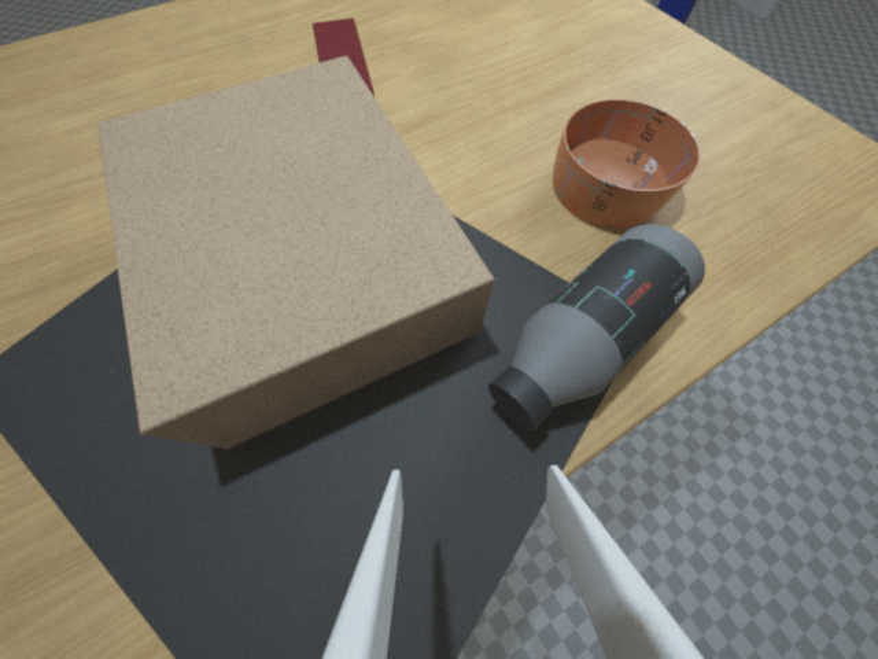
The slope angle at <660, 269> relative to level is 9°.
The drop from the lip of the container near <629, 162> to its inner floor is 3.0 cm.
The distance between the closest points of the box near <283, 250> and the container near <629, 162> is 10.3 cm.
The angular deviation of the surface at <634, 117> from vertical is 2°.
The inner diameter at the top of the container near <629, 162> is 8.7 cm.
